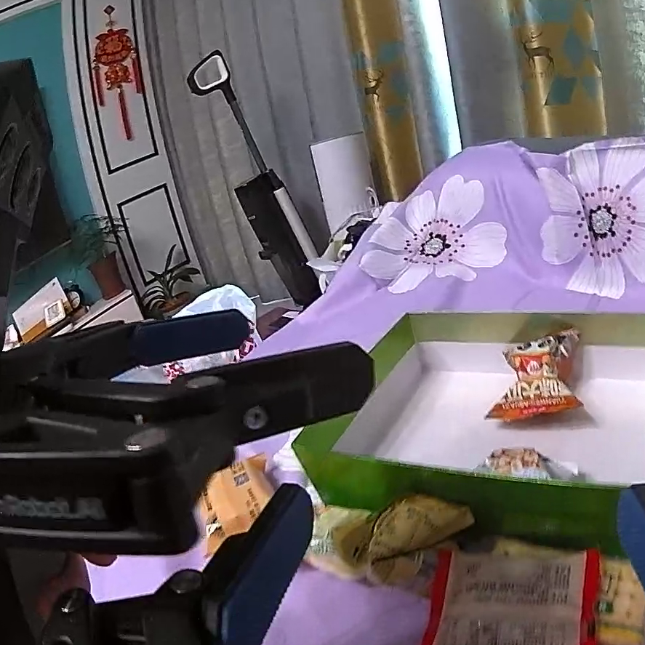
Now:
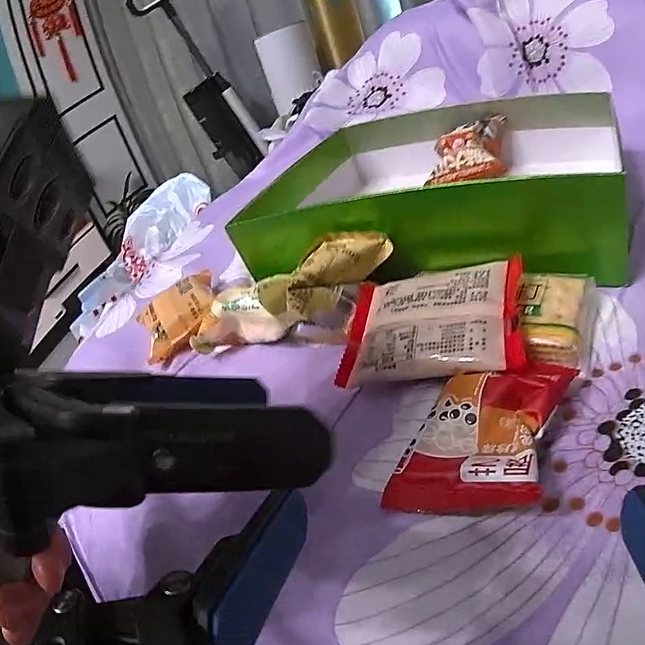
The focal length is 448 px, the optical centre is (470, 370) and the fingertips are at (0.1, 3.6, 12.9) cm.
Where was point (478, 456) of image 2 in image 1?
out of view
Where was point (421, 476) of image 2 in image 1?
out of view
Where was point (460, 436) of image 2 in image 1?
out of view
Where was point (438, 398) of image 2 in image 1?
out of view
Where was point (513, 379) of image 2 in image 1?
out of view
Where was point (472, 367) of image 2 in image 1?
out of view
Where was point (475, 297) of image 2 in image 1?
[556, 598]
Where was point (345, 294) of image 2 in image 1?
[425, 562]
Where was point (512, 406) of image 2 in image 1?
out of view
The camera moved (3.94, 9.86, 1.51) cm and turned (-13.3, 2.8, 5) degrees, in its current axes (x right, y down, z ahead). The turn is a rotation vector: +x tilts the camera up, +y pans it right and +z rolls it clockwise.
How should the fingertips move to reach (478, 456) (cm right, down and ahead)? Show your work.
Match in image 1: out of view, so can't triangulate
Depth by eye ≈ 16.8 cm
Right of the camera = (x − centre x) × depth ÷ focal length = (478 − 470) × 16.8 ÷ 448 = 0.3 cm
Down from the camera = (y − centre y) × depth ÷ focal length = (456 − 370) × 16.8 ÷ 448 = 3.2 cm
Offset = (right, down, depth) − fingertips = (0.3, 3.2, 16.8) − (0.1, 3.6, 12.9) = (0.2, -0.4, 3.9) cm
Would closing now pinch that exact spot? no
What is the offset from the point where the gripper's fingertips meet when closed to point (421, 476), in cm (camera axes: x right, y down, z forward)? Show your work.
Match in image 1: out of view, so can't triangulate
Depth by eye ≈ 16.6 cm
Right of the camera = (x − centre x) × depth ÷ focal length = (421 − 470) × 16.6 ÷ 448 = -1.8 cm
Down from the camera = (y − centre y) × depth ÷ focal length = (476 − 370) × 16.6 ÷ 448 = 3.9 cm
Offset = (right, down, depth) − fingertips = (-1.8, 3.9, 16.6) − (0.1, 3.6, 12.9) = (-1.9, 0.3, 3.7) cm
Would closing now pinch that exact spot? no
